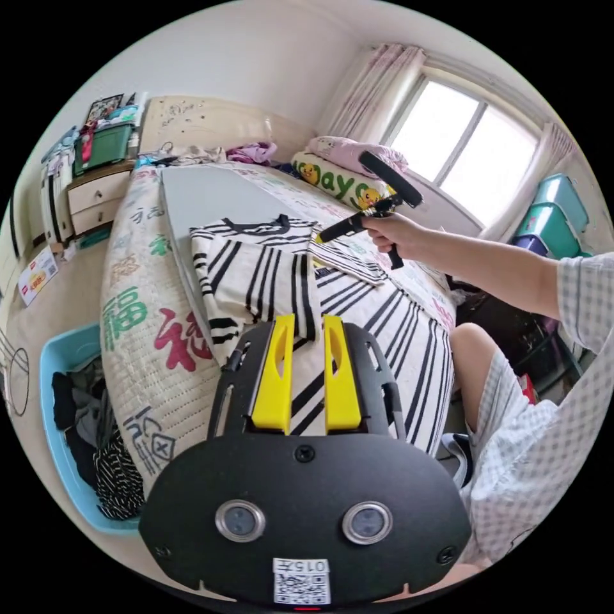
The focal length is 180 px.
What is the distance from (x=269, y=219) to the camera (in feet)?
1.700

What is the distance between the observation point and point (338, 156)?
44.19 inches

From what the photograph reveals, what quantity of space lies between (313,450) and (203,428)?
0.179 meters

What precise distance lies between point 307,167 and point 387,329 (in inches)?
65.42

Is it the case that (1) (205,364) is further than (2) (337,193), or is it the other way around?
(2) (337,193)

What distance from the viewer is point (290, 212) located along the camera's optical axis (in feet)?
2.074

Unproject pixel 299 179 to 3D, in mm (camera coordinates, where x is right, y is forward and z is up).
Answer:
(-90, 1429, 1264)

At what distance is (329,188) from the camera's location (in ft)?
4.258

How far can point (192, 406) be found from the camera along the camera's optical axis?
0.533 feet

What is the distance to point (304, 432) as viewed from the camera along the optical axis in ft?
0.595

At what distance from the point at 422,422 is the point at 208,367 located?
0.345 meters

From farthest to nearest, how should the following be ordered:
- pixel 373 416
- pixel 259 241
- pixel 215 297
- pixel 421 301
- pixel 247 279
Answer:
pixel 421 301
pixel 259 241
pixel 247 279
pixel 215 297
pixel 373 416

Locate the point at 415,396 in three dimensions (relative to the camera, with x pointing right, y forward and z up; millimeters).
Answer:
(191, 269, -150)

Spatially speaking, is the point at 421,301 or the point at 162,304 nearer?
the point at 162,304

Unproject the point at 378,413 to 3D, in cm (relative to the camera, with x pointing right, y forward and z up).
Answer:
(2.8, 6.2, -4.0)

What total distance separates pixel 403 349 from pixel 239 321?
0.319 meters

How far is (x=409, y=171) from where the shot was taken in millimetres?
1411

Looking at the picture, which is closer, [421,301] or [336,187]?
[421,301]

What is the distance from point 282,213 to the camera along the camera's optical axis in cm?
59.4

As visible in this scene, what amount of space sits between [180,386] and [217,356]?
0.202 feet

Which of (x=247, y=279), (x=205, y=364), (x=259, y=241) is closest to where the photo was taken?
(x=205, y=364)

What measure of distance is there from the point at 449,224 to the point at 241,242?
1.861 m

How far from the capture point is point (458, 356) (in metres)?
0.447
